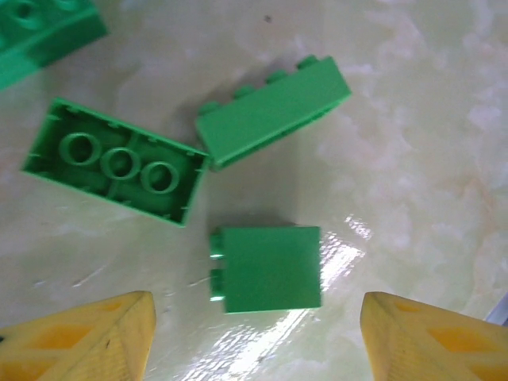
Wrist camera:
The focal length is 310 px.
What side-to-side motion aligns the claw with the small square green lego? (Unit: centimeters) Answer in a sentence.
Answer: The horizontal offset in the image from the tool tip to the small square green lego is 0.5 cm right.
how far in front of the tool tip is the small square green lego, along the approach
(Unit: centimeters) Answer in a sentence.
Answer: Looking down the gripper's axis, the fingertips are behind the small square green lego by 2.1 cm.
